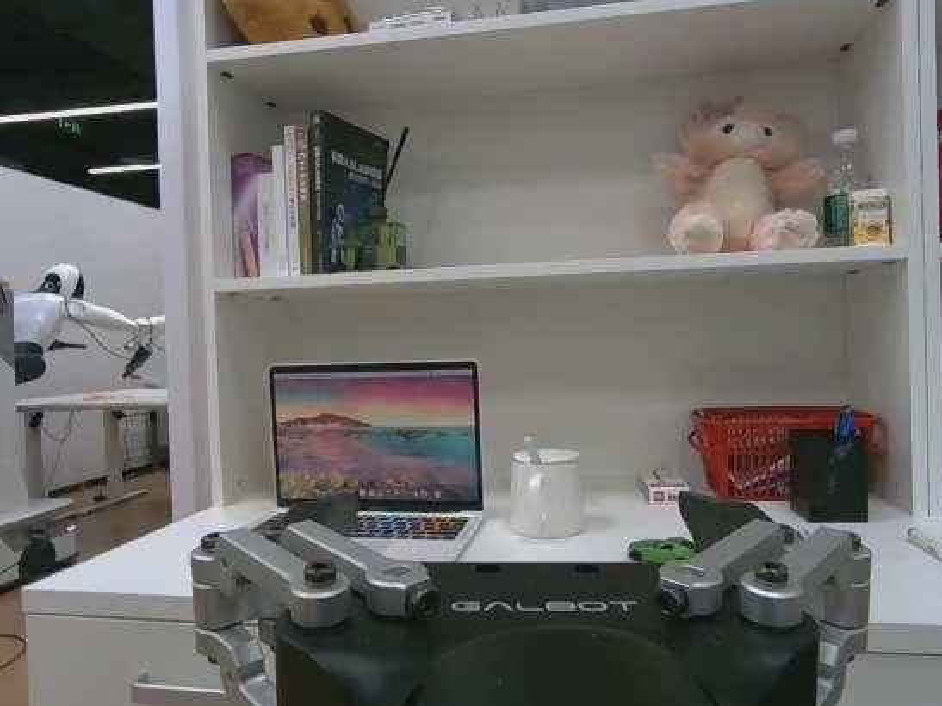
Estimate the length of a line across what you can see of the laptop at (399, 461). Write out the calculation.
Physical span ≈ 29.6 cm
Edge pixels: (274, 465), (479, 460)
Span in the image = √((479 − 274)² + (465 − 460)²) = 205 px
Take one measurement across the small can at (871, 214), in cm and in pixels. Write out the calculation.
Physical span ≈ 7.4 cm
Edge pixels: (871, 190), (871, 245)
Span in the image = 245 − 190 = 55 px
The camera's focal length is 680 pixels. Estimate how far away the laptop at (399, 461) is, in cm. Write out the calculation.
Depth = focal length × physical span / span in the image = 680 × 29.6 / 205 = 98.2 cm
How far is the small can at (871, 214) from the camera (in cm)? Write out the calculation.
Depth = focal length × physical span / span in the image = 680 × 7.4 / 55 = 91.5 cm
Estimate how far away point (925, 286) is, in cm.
84.6
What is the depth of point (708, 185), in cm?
101.1
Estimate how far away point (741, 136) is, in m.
0.997
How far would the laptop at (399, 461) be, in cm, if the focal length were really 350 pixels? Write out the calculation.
Depth = focal length × physical span / span in the image = 350 × 29.6 / 205 = 50.5 cm
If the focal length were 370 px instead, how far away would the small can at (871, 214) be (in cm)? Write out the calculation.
Depth = focal length × physical span / span in the image = 370 × 7.4 / 55 = 49.8 cm
